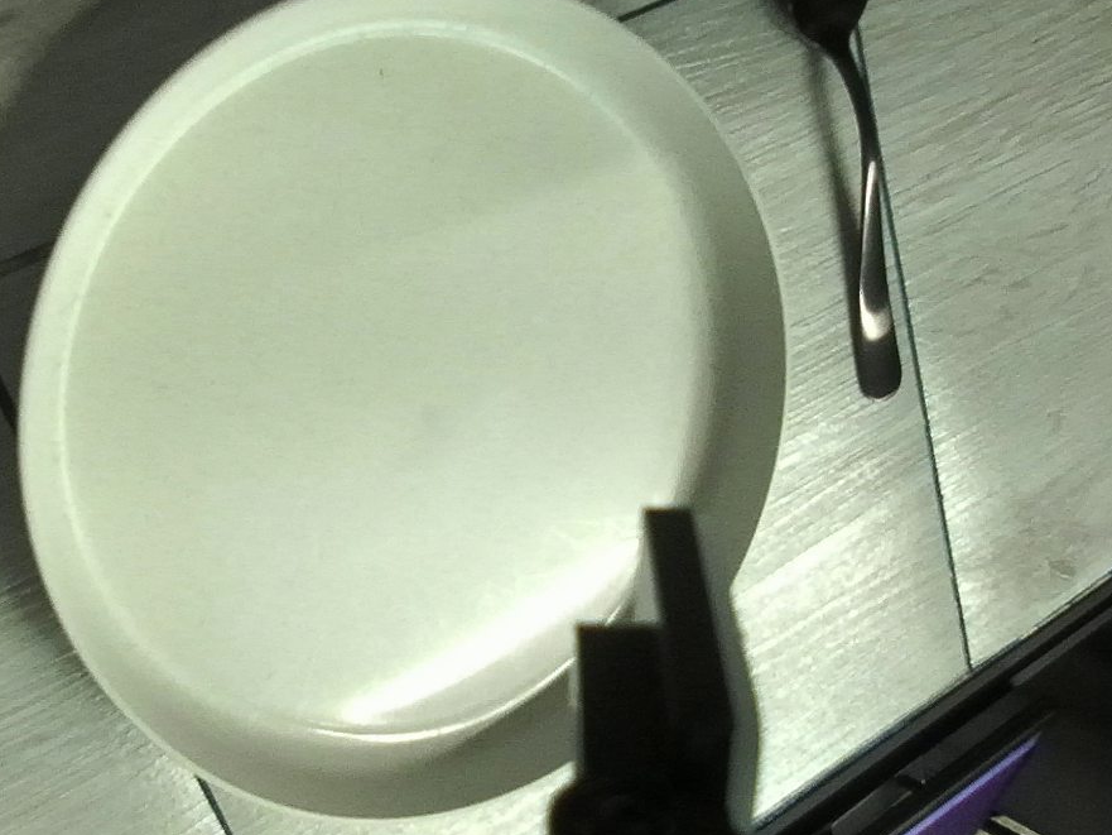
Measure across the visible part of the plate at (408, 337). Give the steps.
Physical span: about 25.1 cm
Edge pixels: (118, 705), (671, 70)
Span in pixels = sqrt((671 - 118)^2 + (705 - 70)^2) = 842 px
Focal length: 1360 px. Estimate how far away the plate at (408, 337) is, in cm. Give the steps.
Depth = focal length * physical span / span in pixels = 1360 * 25.1 / 842 = 40.5 cm
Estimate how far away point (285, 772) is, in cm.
42.1
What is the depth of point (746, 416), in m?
0.473
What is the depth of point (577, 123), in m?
0.421
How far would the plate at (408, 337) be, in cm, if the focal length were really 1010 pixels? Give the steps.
Depth = focal length * physical span / span in pixels = 1010 * 25.1 / 842 = 30.1 cm
